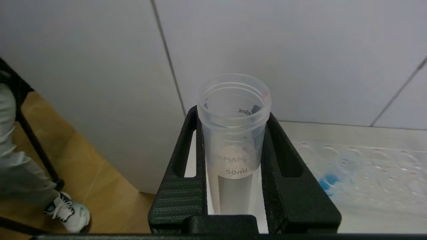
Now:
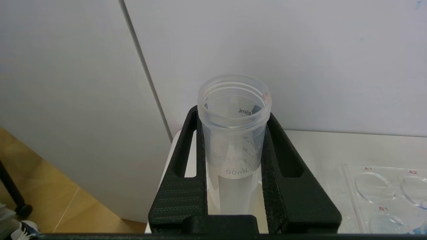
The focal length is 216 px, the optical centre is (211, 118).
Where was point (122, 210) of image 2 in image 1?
[141, 183]
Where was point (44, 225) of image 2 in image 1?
[75, 196]
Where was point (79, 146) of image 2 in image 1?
[116, 129]
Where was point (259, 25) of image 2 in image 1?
[249, 56]
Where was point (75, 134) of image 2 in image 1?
[115, 121]
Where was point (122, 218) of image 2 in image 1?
[140, 191]
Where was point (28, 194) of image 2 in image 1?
[60, 170]
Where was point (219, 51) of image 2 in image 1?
[224, 70]
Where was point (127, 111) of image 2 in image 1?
[159, 105]
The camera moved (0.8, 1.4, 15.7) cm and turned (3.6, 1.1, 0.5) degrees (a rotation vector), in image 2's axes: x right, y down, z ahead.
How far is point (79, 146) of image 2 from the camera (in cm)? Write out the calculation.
Match in image 1: (116, 129)
Lens distortion: small
Corrected for the turn = (116, 129) rotated by (-3.6, -1.1, -0.5) degrees = (111, 144)
Shift in x = 111 - 79 = 32 px
Pixels from centre = 111 - 211 = -100 px
Depth = (focal length · move right - pixels from centre · move ahead) / shift = (216 · 0.8 - (-100) · 15.7) / 32 = (172.8 - (-1570)) / 32 = 1742.8 / 32 = 54.5 cm
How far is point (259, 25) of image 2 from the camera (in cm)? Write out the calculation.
Match in image 1: (249, 56)
Lens distortion: small
Corrected for the turn = (249, 56) rotated by (-3.6, -1.1, -0.5) degrees = (244, 70)
Shift in y = 70 - 25 = 45 px
Pixels from centre = 70 - 118 = -48 px
Depth = (focal length · move down - pixels from centre · move ahead) / shift = (216 · 1.4 - (-48) · 15.7) / 45 = (302.4 - (-753.6)) / 45 = 1056 / 45 = 23.5 cm
